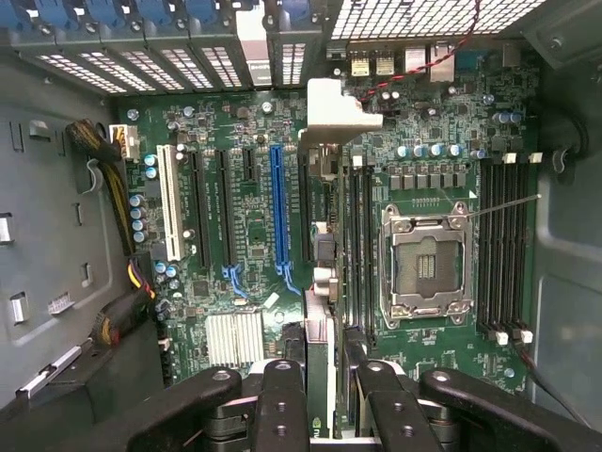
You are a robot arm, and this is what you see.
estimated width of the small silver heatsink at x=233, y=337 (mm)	44
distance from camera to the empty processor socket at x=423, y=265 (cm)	29.8
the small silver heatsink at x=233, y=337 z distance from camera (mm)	297
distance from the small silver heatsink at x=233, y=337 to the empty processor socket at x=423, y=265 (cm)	16.4
